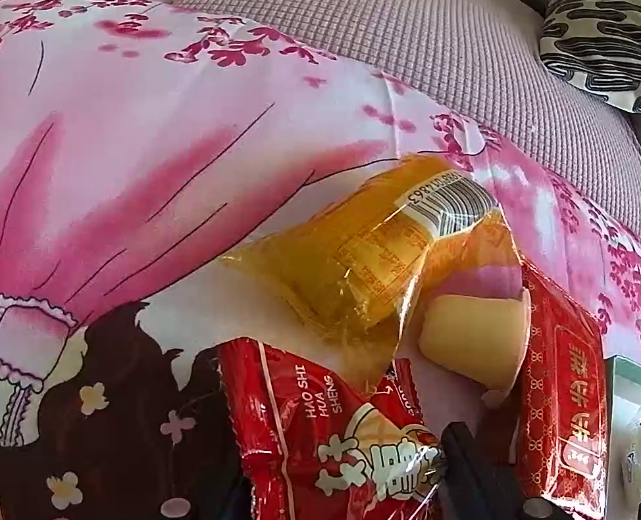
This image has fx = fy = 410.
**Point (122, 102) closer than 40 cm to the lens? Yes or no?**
Yes.

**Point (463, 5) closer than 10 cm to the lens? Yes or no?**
No.

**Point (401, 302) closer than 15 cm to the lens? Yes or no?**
Yes.

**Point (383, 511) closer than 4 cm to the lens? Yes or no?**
No.

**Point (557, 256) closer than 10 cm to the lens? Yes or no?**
No.

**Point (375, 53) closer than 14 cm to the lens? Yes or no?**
No.

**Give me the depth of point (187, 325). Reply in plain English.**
Roughly 12.8 cm from the viewpoint.

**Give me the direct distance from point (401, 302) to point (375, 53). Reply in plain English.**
It comes to 22.7 cm.

